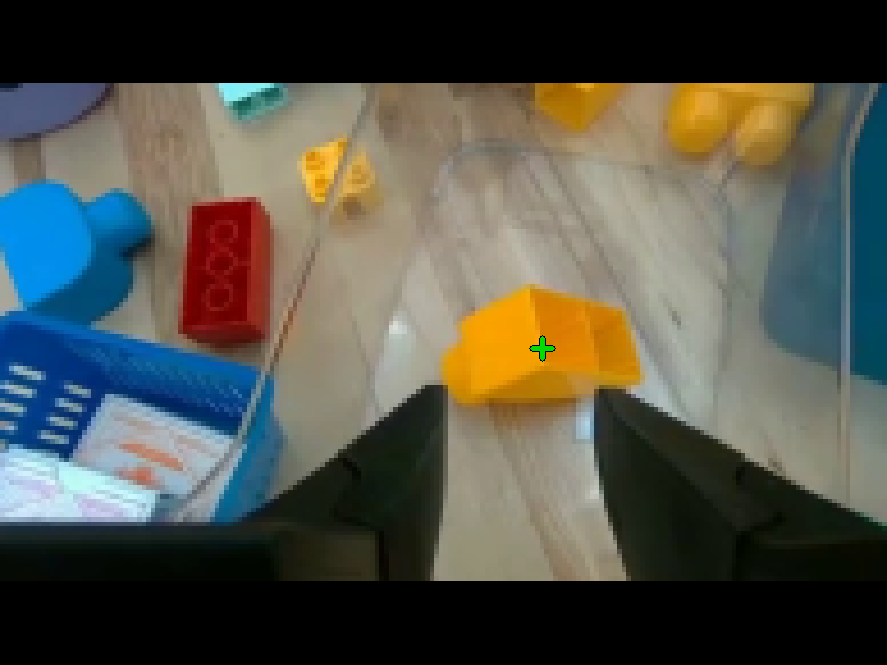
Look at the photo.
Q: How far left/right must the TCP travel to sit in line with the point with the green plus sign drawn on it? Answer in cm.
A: right 1.5 cm
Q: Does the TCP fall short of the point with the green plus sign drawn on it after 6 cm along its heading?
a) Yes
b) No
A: a) Yes
